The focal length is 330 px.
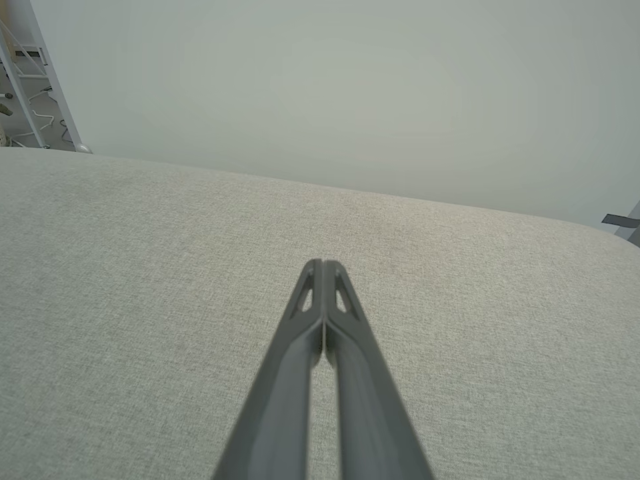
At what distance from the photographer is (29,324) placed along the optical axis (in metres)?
0.236

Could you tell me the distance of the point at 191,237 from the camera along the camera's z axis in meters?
0.325

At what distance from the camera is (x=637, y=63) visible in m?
0.456

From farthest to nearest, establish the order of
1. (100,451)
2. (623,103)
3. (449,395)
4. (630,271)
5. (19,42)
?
(19,42) > (623,103) > (630,271) > (449,395) > (100,451)

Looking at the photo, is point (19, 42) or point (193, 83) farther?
point (19, 42)

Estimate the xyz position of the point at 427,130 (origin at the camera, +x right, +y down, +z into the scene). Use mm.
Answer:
(188, -193, 576)

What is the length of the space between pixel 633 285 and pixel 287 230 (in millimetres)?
374

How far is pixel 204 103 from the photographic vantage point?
0.635 metres

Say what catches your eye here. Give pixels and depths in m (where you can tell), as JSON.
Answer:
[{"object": "floor among metal frame legs", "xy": [18, 114]}, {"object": "pale wall panel", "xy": [353, 87], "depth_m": 0.560}]

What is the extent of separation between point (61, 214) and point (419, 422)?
0.395 m

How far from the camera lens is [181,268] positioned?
0.291m

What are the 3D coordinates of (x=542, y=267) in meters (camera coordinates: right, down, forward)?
(0.233, 0.029, 0.345)

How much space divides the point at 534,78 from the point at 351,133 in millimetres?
296

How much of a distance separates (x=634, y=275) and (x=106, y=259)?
21.71 inches

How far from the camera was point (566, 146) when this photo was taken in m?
0.546

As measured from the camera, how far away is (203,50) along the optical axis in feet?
1.881

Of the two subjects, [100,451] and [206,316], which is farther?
[206,316]

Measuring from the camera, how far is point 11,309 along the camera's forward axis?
0.245 metres
